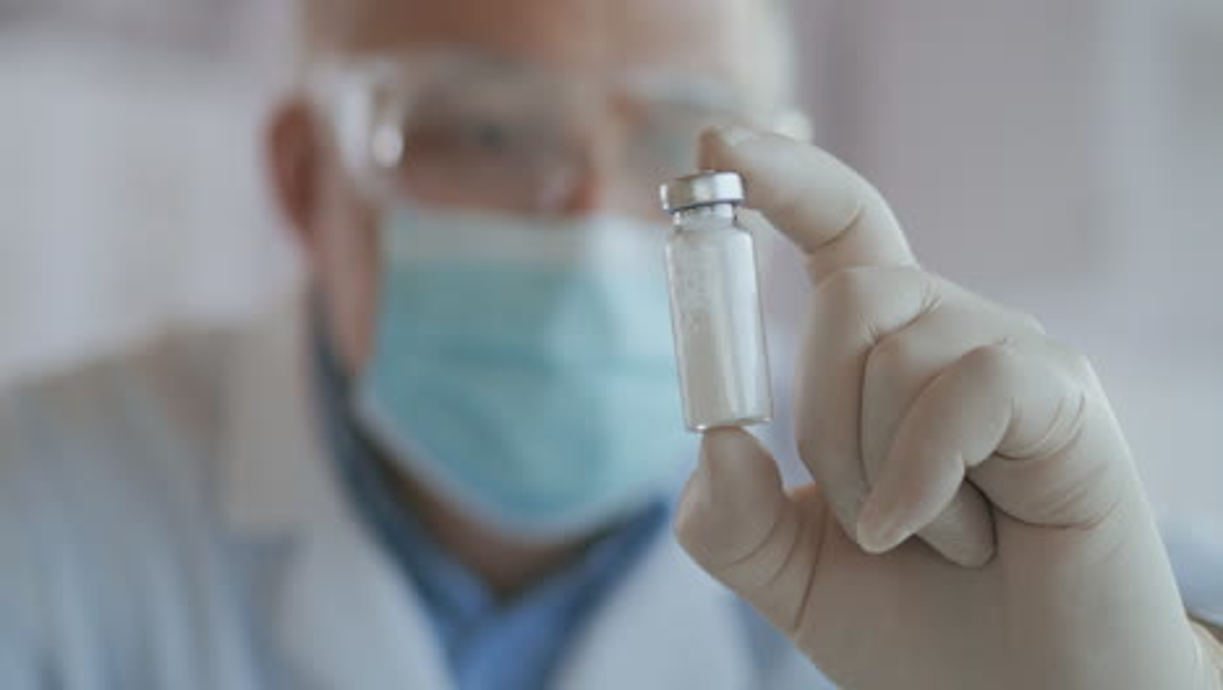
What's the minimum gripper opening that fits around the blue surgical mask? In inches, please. 5.8
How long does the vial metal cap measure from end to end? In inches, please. 0.7
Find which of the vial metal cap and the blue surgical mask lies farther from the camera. blue surgical mask
